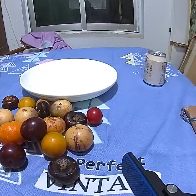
Question: As seen in the photo, which lies farther from the camera: the dark brown fruit at (63, 170) or the can at (155, 68)?
Answer: The can.

Question: Please report the distance between the lens and the spot at (171, 105). Round it.
Answer: 36 centimetres.

Question: what's the gap in depth from the spot at (111, 190) to the spot at (158, 119)
Round it.
Answer: 14 centimetres.

Question: Estimate how far from the lens the spot at (185, 164) is. Round it.
Answer: 22 centimetres.

Question: At what distance from the camera does the spot at (1, 188) appear? Round it.
Answer: 16 centimetres.

